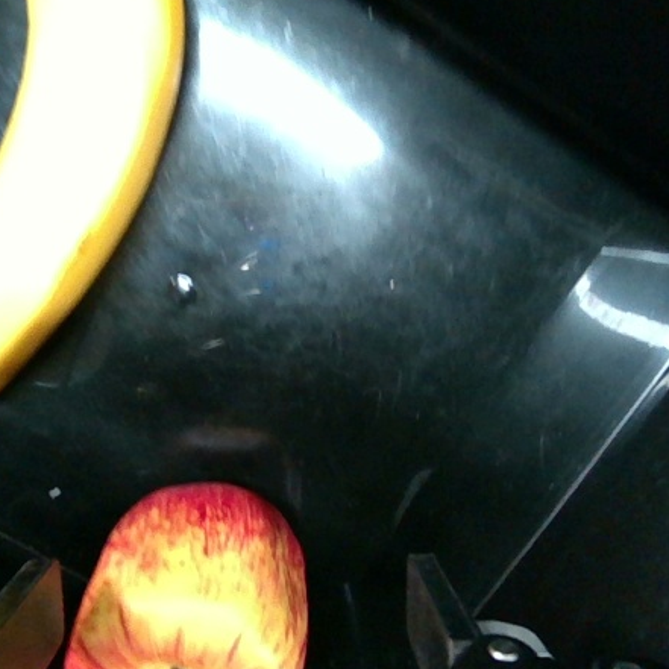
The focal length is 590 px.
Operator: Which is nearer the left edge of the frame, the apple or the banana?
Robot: The banana
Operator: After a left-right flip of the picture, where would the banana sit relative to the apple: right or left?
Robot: Right
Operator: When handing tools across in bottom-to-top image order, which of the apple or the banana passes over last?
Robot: The banana
